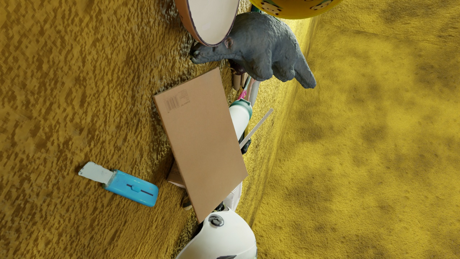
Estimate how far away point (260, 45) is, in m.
0.573
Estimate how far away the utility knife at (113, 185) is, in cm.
43.0
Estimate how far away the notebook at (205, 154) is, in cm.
53.4
